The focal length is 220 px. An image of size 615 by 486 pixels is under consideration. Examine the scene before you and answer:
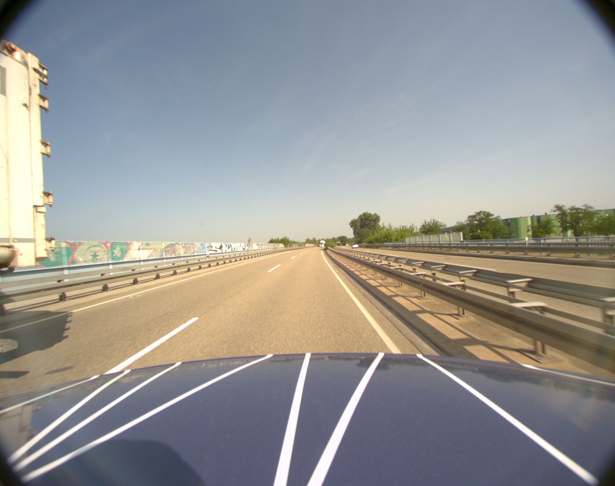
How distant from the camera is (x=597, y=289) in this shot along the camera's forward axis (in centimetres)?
665

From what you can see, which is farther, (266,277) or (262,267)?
(262,267)

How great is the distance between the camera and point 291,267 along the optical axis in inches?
611

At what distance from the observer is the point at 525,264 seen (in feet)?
39.8

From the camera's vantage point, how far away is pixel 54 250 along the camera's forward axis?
8.81ft

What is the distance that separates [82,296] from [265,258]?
1927 centimetres

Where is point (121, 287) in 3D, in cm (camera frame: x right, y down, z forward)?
(-834, 188, 964)

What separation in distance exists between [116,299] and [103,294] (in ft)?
3.38

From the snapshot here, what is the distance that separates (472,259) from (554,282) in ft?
30.8

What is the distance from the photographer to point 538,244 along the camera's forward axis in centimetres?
1305

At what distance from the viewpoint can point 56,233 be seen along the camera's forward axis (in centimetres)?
269

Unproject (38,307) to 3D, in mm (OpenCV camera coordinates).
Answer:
(-8319, 1917, 6636)

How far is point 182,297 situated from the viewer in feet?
23.9

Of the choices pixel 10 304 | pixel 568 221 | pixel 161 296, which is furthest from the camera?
pixel 568 221

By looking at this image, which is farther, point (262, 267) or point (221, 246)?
point (221, 246)

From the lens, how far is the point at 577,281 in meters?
7.70

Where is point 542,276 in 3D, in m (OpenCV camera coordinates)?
(9.55, 1.27, 8.83)

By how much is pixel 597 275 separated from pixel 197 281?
16873 mm

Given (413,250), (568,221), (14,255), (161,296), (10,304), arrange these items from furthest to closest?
(568,221), (413,250), (161,296), (10,304), (14,255)

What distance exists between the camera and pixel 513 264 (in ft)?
40.7

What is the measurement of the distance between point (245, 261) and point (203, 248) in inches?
160

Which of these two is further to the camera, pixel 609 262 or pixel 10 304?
pixel 609 262

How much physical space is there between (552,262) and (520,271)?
3338 millimetres
